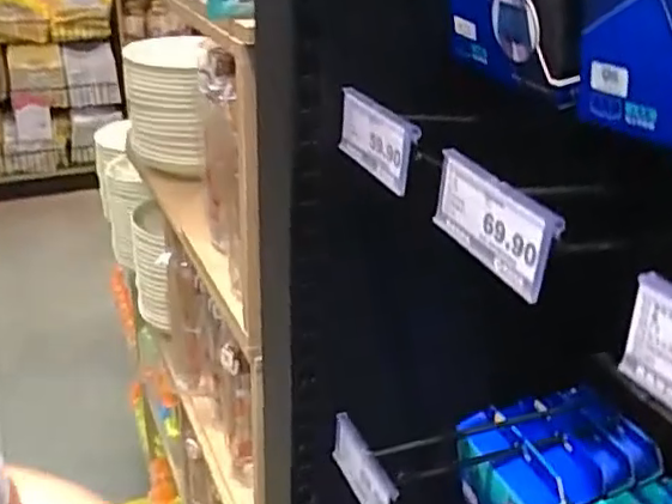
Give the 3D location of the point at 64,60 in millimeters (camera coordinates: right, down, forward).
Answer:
(-939, -673, 2579)

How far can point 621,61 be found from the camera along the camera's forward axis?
381 mm

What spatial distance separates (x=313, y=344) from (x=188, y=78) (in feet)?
1.507

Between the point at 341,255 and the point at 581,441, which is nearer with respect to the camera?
the point at 341,255

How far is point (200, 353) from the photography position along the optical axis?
102.0 cm

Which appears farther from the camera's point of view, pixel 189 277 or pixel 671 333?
pixel 189 277

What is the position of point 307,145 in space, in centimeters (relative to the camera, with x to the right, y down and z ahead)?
(-2.0, -8.0, 53.6)

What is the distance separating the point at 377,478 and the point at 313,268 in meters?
0.174

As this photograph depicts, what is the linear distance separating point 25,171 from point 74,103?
0.995 feet

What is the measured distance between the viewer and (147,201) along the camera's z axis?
1190 mm

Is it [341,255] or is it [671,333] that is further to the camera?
[341,255]

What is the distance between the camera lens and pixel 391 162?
0.467 meters

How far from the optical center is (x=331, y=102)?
0.520 m

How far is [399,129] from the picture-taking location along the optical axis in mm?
444

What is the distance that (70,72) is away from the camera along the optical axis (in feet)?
8.576

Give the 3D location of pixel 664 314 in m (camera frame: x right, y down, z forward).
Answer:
(0.133, 0.025, 0.283)

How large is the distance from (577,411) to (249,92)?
43.0 centimetres

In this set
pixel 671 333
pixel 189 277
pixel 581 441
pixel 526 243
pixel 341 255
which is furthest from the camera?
pixel 189 277

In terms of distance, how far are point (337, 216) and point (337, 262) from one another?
44 mm

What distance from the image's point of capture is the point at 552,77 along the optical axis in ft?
1.443

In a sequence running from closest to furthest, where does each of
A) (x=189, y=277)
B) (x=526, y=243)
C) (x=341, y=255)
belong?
(x=526, y=243) < (x=341, y=255) < (x=189, y=277)

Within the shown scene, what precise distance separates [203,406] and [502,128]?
2.296 ft

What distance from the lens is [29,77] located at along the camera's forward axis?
2.578m
